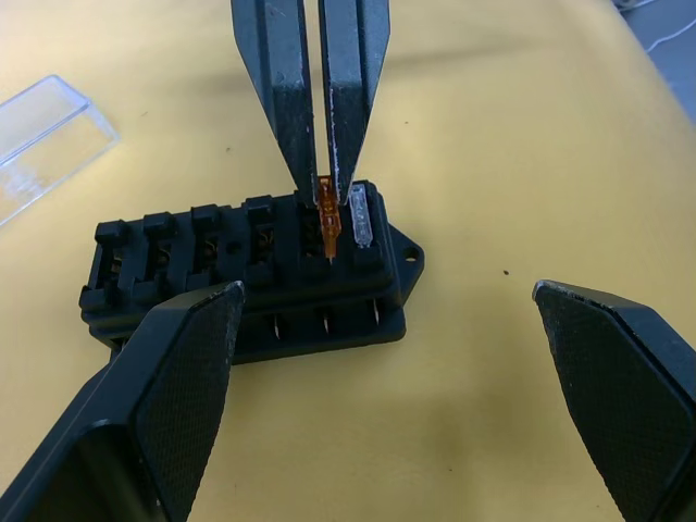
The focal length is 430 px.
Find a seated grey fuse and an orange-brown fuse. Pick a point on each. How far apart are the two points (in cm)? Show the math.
Seated grey fuse: pixel (359, 215), depth ≈ 11.9 cm
Orange-brown fuse: pixel (327, 224), depth ≈ 10.6 cm
Offset across the image ≈ 0.9 cm
Depth offset = 11.9 - 10.6 = 1.3 cm
Straight-line distance = √(offset across the image² + depth offset²) = √(0.9² + 1.3²) = 1.6 cm
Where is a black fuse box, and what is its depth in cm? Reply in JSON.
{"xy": [250, 271], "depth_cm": 11.3}
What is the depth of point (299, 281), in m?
0.114
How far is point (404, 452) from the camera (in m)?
0.114
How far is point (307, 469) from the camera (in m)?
0.115
